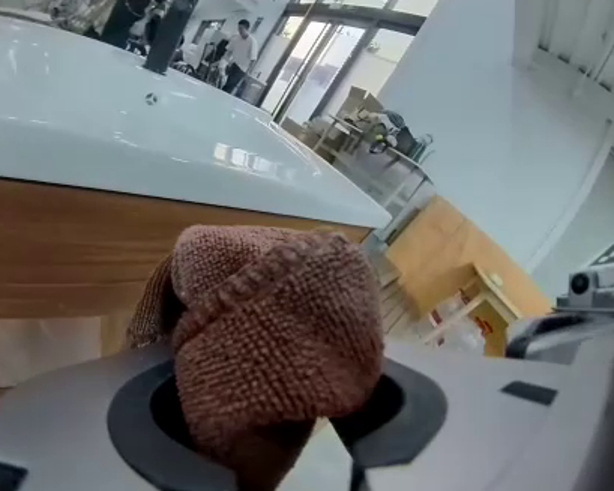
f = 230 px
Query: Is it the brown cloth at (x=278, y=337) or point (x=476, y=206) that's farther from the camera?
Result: point (x=476, y=206)
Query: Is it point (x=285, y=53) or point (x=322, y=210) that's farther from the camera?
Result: point (x=285, y=53)
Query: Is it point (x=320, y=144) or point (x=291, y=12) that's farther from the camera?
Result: point (x=291, y=12)
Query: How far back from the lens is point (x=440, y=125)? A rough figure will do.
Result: 2.0 meters
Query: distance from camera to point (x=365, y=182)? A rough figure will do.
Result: 2.2 meters
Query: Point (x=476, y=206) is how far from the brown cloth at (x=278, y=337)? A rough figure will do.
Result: 2.4 meters
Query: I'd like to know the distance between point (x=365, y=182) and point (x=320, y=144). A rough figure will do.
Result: 0.6 meters
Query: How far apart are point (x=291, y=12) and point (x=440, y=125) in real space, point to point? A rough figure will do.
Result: 4.1 meters
